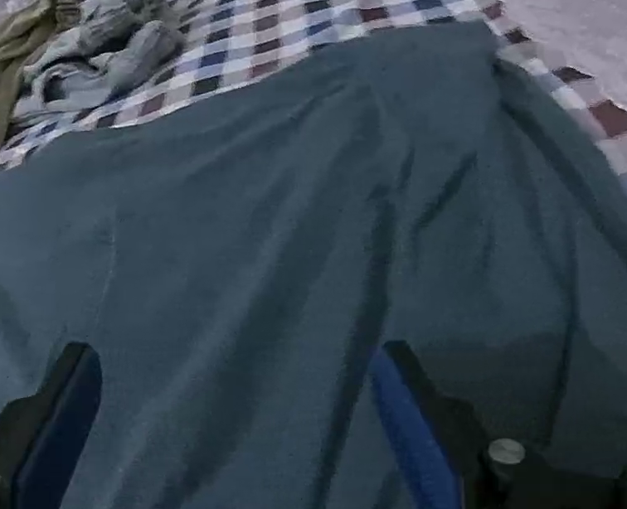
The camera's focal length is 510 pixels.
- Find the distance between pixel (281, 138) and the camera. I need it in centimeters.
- 25.9 cm
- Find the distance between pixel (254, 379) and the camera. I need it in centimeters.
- 17.7 cm
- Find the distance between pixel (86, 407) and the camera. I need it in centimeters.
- 9.8 cm
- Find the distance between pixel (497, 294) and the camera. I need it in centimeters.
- 16.4 cm
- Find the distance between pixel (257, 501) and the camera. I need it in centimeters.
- 15.0 cm
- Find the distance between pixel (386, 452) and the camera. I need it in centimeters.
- 14.8 cm
